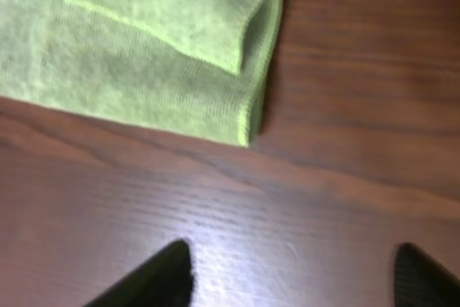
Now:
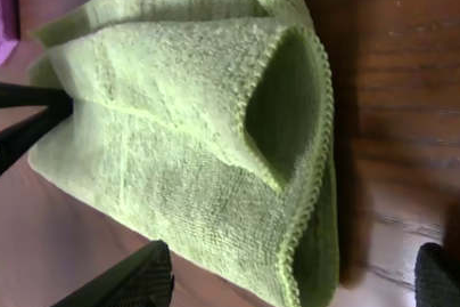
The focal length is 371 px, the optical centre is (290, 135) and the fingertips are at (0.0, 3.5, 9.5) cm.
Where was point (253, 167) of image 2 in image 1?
[223, 59]
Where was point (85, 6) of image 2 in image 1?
out of view
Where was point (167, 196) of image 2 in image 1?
[118, 75]
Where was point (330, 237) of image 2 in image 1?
[258, 106]
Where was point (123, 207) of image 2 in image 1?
[38, 83]
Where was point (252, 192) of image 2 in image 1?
[212, 75]
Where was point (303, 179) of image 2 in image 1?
[254, 70]
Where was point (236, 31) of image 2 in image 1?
out of view
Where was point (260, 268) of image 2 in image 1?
[225, 115]
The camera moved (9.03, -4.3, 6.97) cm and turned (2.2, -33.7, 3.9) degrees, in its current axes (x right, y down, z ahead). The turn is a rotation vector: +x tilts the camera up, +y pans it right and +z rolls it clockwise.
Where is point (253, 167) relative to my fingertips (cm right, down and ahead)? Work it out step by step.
Same point in image 1: (223, 59)
Lens distortion: small
With the camera's turn undone = (223, 59) rotated by (-2.2, 33.7, -3.9) degrees = (445, 67)
Shift in x = 445 - 253 = 192 px
Pixels from centre = 445 - 290 = 155 px
Depth = (focal length * move right - pixels from centre * move ahead) / shift = (371 * 9.03 - 155 * 6.97) / 192 = (3350.13 - 1080.35) / 192 = 2269.78 / 192 = 11.8 cm
Right of the camera = (x - centre x) * depth / focal length = (253 - 290) * 11.8 / 371 = -1.2 cm
Down from the camera = (y - centre y) * depth / focal length = (167 - 135) * 11.8 / 371 = 1.0 cm
Offset = (right, down, depth) - fingertips = (-1.2, 1.0, 11.8) - (0.0, 3.5, 9.5) = (-1.2, -2.5, 2.3) cm
Is that point where the fingertips would close? no
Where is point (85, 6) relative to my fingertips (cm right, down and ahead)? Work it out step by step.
Same point in image 1: out of view, so can't triangulate
Estimated depth: about 25.6 cm
Right of the camera: about -14.3 cm
Down from the camera: about -9.0 cm
Offset = (right, down, depth) - fingertips = (-14.3, -9.0, 25.6) - (0.0, 3.5, 9.5) = (-14.3, -12.5, 16.1) cm
Is that point where the fingertips would close? no
